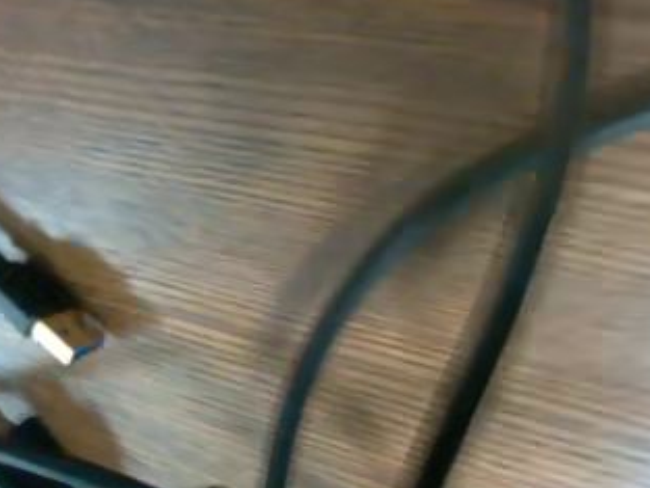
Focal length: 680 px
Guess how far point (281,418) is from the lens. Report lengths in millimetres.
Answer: 153 mm.
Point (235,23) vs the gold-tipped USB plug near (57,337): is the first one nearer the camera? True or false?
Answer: True.
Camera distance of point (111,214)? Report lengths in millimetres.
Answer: 159 mm.
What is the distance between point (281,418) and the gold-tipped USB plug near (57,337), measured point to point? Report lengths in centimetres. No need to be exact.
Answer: 6 cm.
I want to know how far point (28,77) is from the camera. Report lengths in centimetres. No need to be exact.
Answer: 16 cm.
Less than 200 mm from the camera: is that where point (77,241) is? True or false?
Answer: True.
